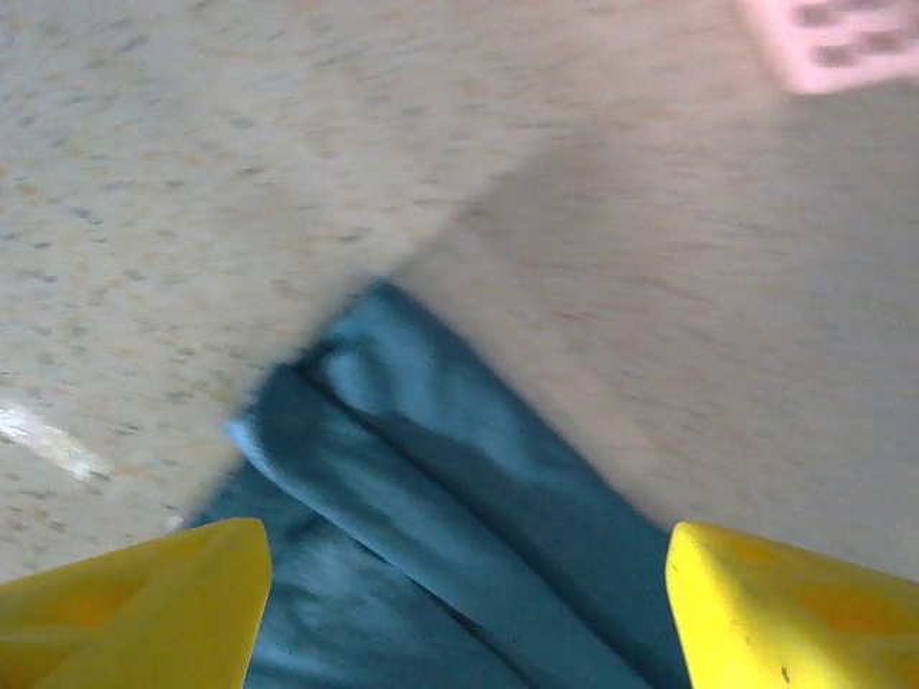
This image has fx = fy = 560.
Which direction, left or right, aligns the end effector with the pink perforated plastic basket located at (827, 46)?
right
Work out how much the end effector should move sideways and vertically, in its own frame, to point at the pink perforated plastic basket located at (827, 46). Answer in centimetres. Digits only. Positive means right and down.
(11.1, -7.7)
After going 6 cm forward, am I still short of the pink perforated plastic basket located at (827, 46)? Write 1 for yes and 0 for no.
1
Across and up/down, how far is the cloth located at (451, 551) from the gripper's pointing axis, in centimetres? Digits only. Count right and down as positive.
(-0.5, 7.8)
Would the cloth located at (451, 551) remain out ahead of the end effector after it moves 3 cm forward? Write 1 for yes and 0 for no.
1
